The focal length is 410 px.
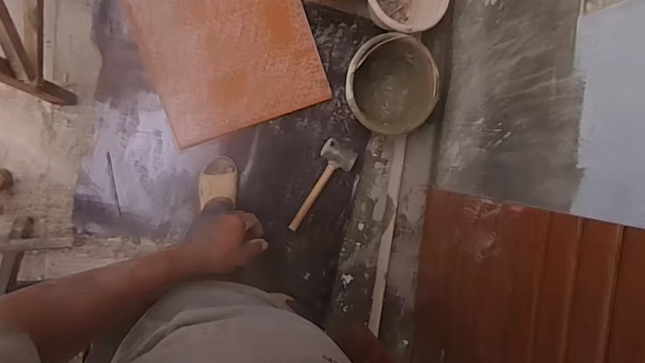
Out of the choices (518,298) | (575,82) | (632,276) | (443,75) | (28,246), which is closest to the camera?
(632,276)

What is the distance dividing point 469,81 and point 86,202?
3.864ft

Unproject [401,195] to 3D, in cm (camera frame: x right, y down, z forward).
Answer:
(26.5, 4.6, 139.7)

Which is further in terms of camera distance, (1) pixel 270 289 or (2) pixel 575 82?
(1) pixel 270 289

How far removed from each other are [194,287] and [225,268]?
0.149 feet

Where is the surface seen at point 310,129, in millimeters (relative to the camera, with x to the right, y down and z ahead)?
(-38, -163, 1315)

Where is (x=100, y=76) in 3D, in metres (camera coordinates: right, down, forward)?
(-0.656, -0.310, 1.223)

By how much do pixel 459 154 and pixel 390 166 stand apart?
231 millimetres

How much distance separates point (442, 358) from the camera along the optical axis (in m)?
1.194

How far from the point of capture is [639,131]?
0.688 meters

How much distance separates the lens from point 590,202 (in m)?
0.787

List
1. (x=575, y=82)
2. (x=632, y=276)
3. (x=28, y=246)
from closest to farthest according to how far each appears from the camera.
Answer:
(x=632, y=276) < (x=575, y=82) < (x=28, y=246)

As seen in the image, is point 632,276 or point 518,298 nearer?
point 632,276

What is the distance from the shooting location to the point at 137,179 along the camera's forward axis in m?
1.246

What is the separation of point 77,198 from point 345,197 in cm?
80.4

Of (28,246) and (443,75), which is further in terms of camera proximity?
(443,75)

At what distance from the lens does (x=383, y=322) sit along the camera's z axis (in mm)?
1394

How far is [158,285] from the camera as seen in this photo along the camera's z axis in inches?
18.01

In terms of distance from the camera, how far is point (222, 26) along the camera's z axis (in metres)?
1.229

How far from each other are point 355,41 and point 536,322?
0.931 metres

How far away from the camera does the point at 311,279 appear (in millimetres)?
1337

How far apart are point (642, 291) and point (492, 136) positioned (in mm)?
528

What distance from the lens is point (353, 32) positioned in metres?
1.313
